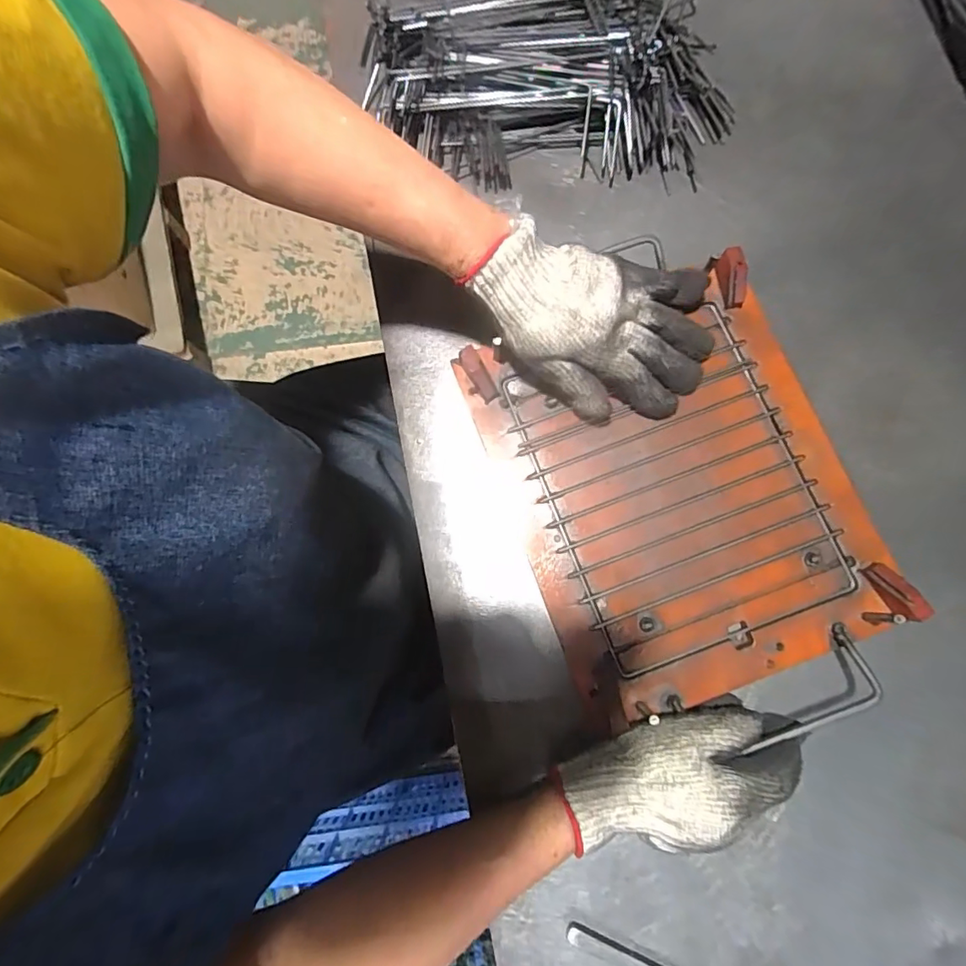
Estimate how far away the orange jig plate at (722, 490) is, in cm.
38.5
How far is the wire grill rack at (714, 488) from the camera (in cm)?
39.1
